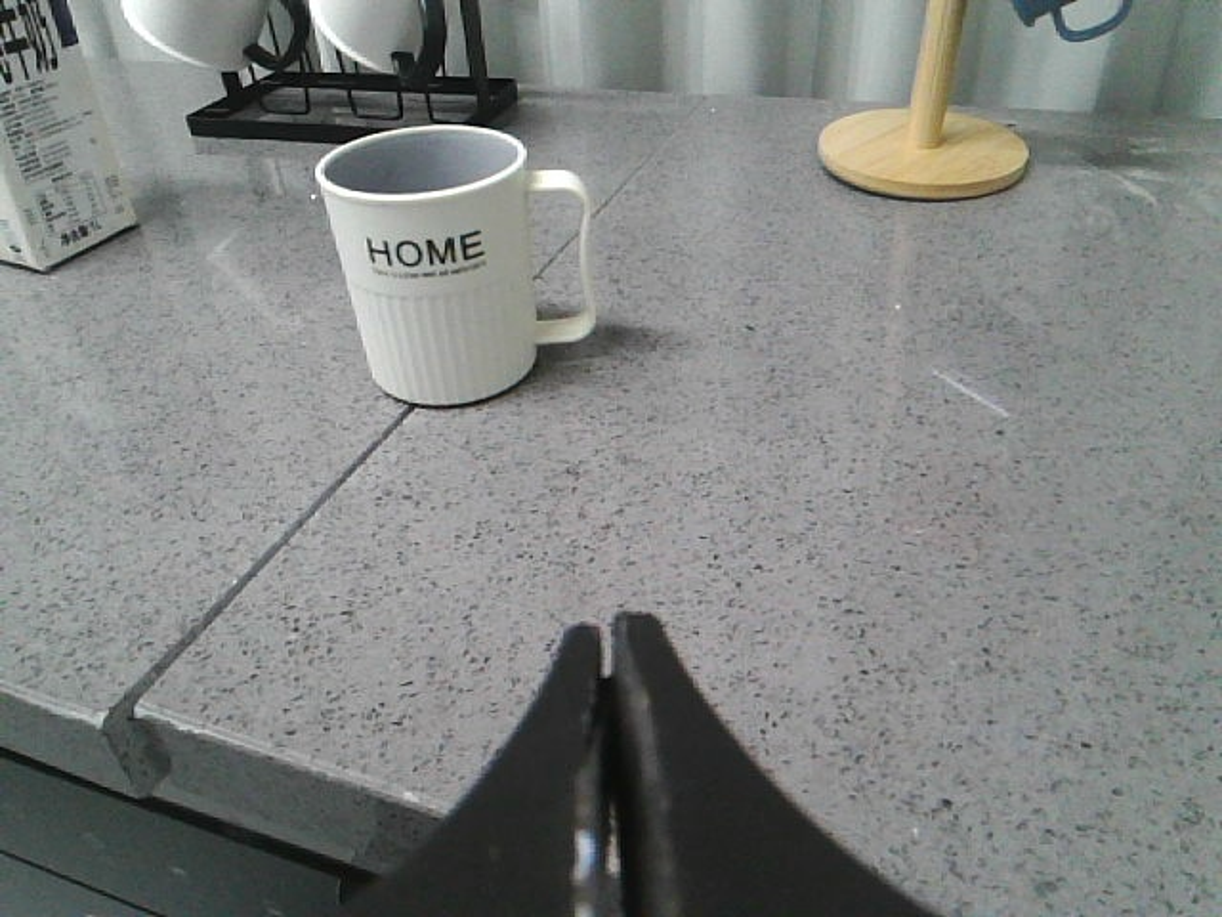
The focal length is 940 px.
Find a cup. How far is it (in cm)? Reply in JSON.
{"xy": [426, 201], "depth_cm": 34.5}
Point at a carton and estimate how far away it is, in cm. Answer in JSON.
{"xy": [65, 201], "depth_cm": 53.4}
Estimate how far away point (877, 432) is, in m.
0.375
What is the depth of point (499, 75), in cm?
80.6
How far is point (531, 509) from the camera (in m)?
0.347
